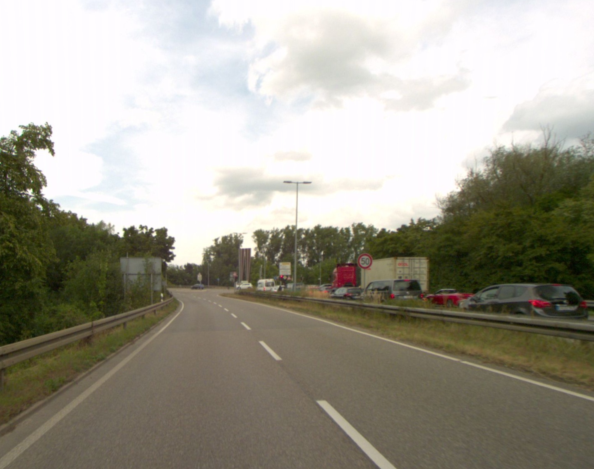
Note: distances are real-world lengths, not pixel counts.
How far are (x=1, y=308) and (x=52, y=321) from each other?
3.09m

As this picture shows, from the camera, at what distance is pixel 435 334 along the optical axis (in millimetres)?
11796

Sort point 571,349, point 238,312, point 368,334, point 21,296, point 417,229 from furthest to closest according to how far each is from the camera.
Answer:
point 417,229 > point 238,312 > point 21,296 > point 368,334 > point 571,349

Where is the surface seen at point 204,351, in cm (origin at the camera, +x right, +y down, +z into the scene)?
(-247, 308, 934)

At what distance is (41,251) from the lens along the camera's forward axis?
1892 centimetres

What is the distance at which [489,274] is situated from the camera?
37.4 metres

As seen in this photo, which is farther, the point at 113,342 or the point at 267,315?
the point at 267,315

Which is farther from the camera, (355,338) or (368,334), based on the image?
(368,334)

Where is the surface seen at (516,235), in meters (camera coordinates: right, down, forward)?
(20.12, 0.59, 42.50)

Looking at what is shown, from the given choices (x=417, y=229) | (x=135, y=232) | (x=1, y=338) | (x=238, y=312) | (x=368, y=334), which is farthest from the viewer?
(x=417, y=229)

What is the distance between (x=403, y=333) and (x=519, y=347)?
3.21m

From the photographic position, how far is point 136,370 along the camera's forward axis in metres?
7.08

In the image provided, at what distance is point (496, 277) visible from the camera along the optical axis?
35725 mm

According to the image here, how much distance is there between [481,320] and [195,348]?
7.31 m

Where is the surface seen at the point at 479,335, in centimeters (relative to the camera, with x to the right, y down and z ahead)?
(441, 265, 1054)

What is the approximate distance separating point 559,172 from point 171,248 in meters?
41.2

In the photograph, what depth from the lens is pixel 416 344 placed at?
10.2m

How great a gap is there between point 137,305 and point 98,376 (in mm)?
16825

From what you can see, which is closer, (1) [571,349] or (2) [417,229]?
(1) [571,349]

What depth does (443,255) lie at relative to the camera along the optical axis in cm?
4114

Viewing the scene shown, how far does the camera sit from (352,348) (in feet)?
32.7

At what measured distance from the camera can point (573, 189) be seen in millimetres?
48760

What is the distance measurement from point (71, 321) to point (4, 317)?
4611 millimetres
